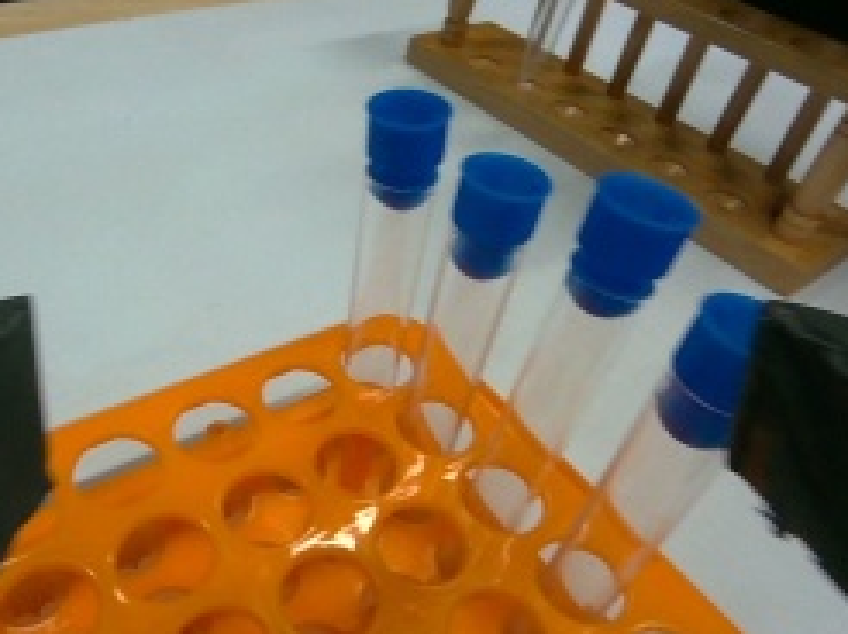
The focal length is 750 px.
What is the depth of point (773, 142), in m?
0.404
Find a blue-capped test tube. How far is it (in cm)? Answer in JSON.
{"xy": [501, 194], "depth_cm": 12.8}
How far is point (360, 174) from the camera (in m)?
0.342
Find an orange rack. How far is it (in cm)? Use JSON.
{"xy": [277, 570], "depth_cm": 14.1}
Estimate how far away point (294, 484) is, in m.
0.158
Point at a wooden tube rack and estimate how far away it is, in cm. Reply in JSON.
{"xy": [777, 225], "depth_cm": 31.1}
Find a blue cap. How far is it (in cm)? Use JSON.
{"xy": [639, 225], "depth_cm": 11.1}
